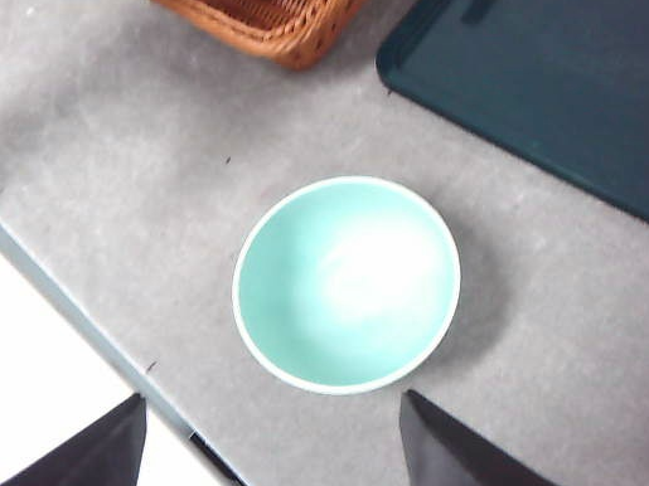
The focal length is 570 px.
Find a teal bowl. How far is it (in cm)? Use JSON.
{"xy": [345, 278], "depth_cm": 35.7}
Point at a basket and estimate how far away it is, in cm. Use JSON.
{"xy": [292, 24], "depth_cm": 35.8}
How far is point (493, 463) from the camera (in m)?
0.089
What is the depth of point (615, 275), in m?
0.305
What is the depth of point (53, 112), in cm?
49.4
